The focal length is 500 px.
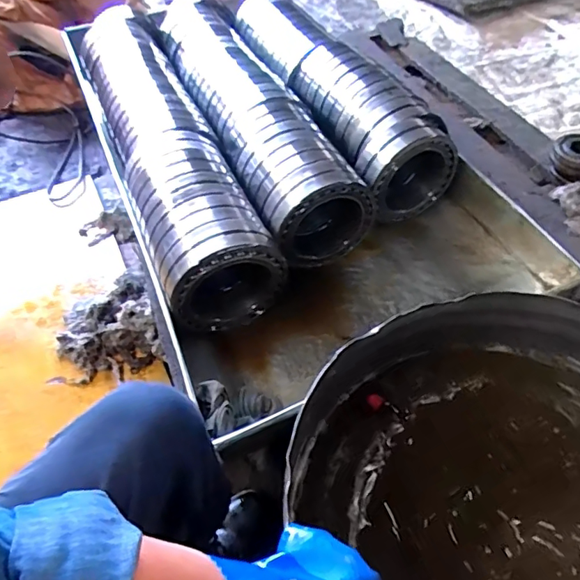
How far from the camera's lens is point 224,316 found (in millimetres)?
861

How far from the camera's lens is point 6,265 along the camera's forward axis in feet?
4.143

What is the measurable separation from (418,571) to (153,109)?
951 mm

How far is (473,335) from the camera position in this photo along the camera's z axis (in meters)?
0.712

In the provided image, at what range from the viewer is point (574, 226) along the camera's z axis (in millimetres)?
1031

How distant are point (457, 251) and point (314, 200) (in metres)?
0.339

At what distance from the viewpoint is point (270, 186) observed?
2.958ft

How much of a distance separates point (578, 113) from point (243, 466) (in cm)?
146.1

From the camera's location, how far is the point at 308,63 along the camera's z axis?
3.878 feet

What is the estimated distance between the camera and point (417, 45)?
1620mm

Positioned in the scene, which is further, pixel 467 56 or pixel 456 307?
pixel 467 56

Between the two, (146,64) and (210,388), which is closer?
(210,388)

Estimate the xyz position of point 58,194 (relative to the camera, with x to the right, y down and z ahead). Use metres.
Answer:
(-0.636, -0.262, 1.367)

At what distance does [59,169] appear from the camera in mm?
1452

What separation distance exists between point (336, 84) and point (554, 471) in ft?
2.835

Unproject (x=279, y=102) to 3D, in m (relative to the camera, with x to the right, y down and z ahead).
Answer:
(-0.021, -0.393, 1.032)

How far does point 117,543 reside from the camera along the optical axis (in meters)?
0.272

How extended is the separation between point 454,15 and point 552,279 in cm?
157.4

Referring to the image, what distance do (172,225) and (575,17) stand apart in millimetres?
2001

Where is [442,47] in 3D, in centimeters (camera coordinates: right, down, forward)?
(56.9, -90.4, 183.5)

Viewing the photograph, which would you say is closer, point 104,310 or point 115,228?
point 104,310

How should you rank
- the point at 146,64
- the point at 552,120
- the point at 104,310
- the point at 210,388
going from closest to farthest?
the point at 210,388
the point at 104,310
the point at 146,64
the point at 552,120

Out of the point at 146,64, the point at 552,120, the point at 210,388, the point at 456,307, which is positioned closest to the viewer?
the point at 456,307
